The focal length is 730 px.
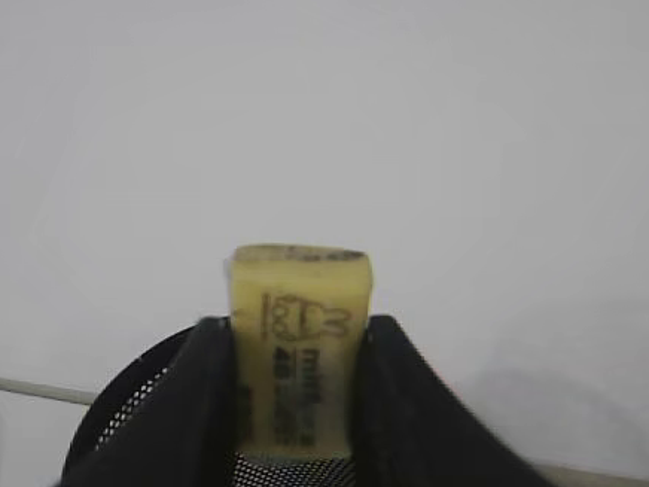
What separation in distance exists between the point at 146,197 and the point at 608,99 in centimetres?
28.2

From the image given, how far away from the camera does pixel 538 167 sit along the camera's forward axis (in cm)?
39.7

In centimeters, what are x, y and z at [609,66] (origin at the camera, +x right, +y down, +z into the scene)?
(17.7, -11.0, 45.5)

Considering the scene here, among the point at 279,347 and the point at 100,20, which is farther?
the point at 100,20

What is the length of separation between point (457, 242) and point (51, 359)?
20.9 centimetres

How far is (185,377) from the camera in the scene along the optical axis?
9.6cm

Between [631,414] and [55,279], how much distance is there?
0.296 m

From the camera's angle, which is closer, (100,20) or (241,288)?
(241,288)

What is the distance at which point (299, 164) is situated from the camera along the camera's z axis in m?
0.443

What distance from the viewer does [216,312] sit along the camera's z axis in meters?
0.365

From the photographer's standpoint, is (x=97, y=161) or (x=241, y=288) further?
(x=97, y=161)

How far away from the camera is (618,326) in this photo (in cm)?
31.3

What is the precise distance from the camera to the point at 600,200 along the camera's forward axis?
0.369 metres

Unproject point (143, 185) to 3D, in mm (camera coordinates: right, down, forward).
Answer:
(-115, -37, 459)

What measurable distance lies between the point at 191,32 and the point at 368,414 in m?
0.564

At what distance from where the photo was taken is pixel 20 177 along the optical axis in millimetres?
494

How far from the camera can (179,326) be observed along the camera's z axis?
36.2cm
